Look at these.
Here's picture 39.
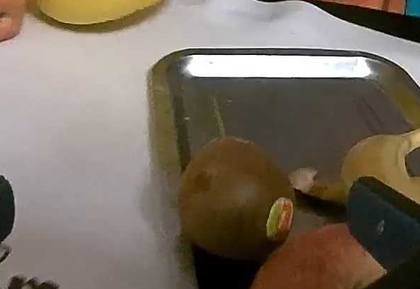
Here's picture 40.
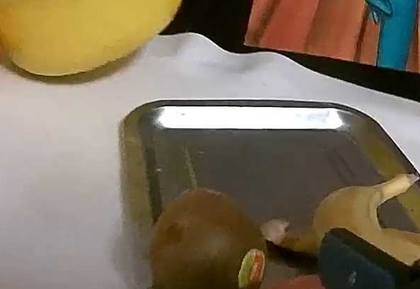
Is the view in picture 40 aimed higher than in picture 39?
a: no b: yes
b

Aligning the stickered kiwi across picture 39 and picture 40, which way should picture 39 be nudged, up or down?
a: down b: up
a

